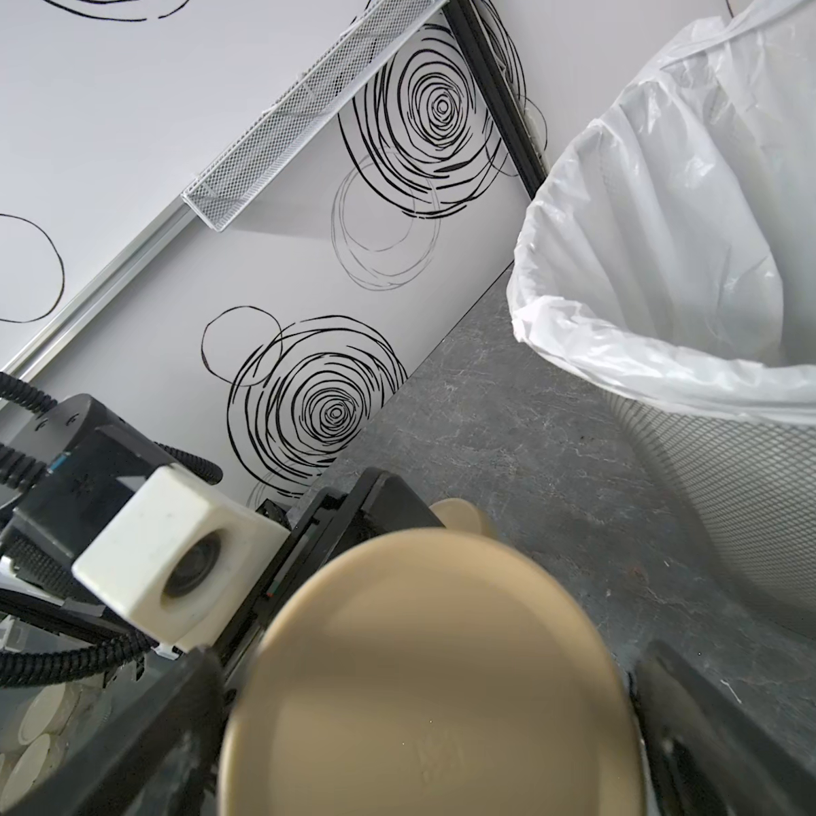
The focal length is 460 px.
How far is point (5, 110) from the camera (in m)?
0.506
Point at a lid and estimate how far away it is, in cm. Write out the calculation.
Location: (436, 689)
Opposite edges: (252, 672), (616, 672)
Apparent span = 616 - 252 = 364 px
True span ~ 7.3 cm
Distance from the camera = focal length * true span / apparent span = 460 * 7.3 / 364 = 9.2 cm
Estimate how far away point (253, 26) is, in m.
0.588
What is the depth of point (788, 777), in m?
0.061
